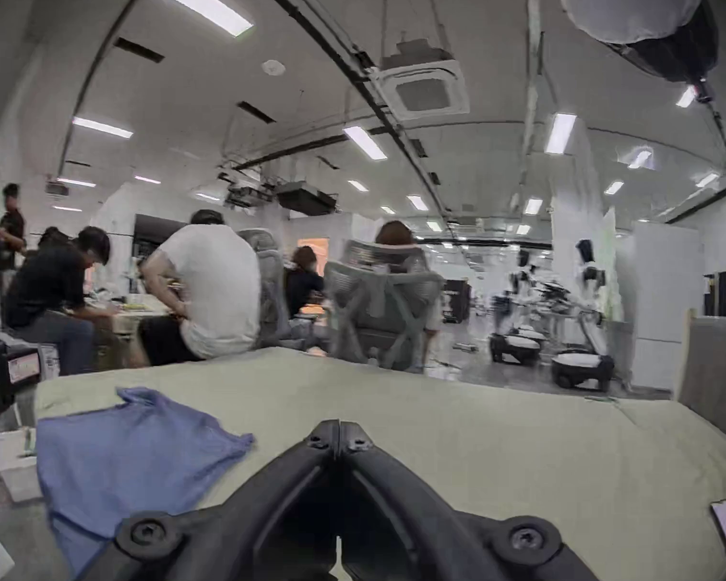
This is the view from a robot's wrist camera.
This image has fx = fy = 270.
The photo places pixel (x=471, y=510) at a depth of 31.2 centimeters.
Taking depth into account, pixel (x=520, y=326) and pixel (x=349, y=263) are 334.6 centimeters apart.
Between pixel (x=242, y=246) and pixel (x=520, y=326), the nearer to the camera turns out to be pixel (x=242, y=246).
